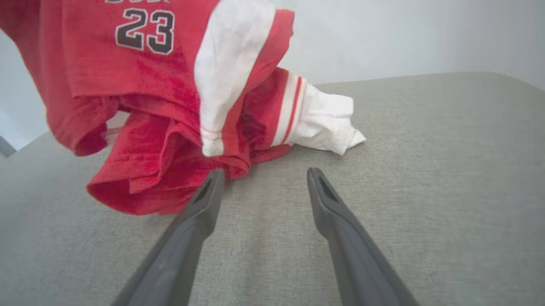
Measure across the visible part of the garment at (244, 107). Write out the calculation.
True size ≈ 24.4 cm
Opposite edges: (45, 107), (353, 107)
Apparent size = 353 − 45 = 308 px
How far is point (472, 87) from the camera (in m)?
0.31
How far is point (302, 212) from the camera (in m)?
0.18
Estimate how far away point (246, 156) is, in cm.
18.5
